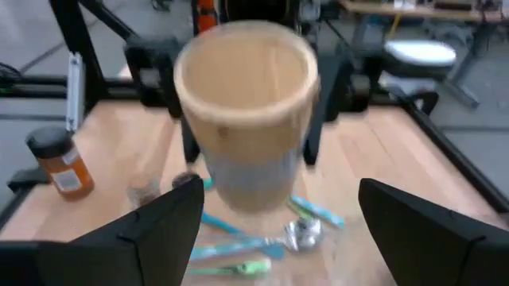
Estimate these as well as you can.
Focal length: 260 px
<question>Need depth of the jar at column 50, row 143 from the camera.</question>
<answer>0.315 m</answer>
<question>Could you tell me how far to the left or right the jar at column 50, row 143 is from the fingers?</question>
<answer>0.265 m left</answer>
